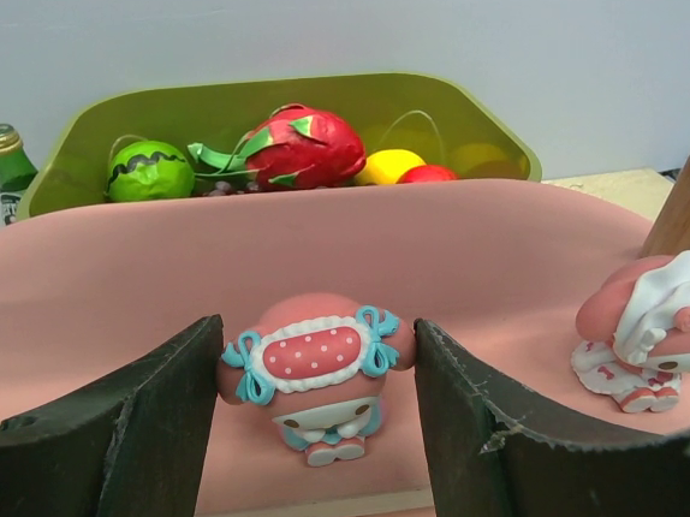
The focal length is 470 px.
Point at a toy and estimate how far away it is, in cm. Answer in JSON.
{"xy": [316, 358], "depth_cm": 11.6}
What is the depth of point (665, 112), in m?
0.642
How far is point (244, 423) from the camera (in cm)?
16.3
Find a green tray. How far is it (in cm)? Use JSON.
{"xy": [212, 116], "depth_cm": 50.5}
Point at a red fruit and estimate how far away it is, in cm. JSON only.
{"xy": [430, 172], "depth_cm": 45.9}
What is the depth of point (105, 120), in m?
0.455
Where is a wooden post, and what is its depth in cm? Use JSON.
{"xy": [688, 224], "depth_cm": 20.4}
